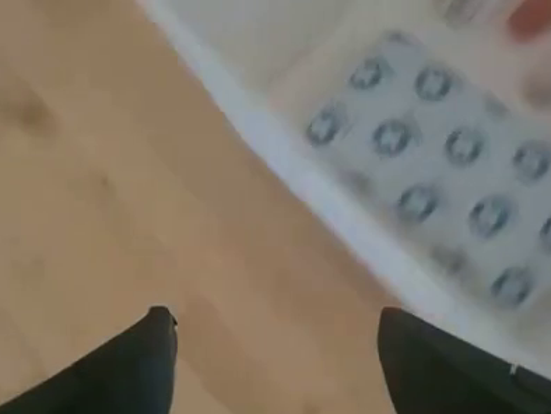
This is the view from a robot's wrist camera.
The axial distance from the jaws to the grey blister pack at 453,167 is 207 mm.
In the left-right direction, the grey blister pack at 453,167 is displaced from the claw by 129 mm to the right.
